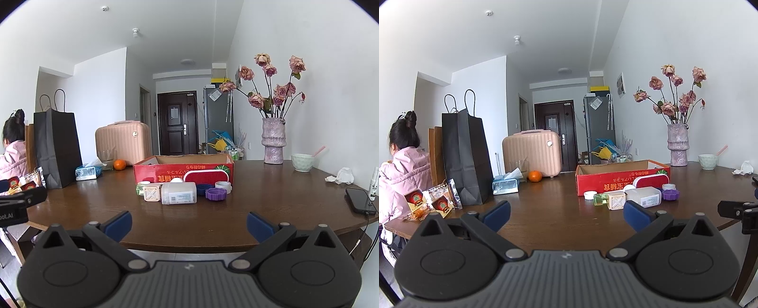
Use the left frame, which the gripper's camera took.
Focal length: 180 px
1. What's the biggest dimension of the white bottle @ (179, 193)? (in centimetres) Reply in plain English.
Judging from the image, the white bottle @ (179, 193) is about 8.2 cm long.
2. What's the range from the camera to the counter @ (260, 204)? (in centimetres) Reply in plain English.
Measured from the camera, the counter @ (260, 204) is 39.0 cm away.
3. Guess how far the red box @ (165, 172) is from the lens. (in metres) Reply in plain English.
In camera coordinates, the red box @ (165, 172) has a depth of 0.556 m.
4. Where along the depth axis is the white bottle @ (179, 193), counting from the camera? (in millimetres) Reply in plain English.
The distance from the camera to the white bottle @ (179, 193) is 405 mm.
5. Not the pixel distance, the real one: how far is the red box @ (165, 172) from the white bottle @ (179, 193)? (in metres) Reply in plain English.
The real-world distance between the red box @ (165, 172) and the white bottle @ (179, 193) is approximately 0.167 m.
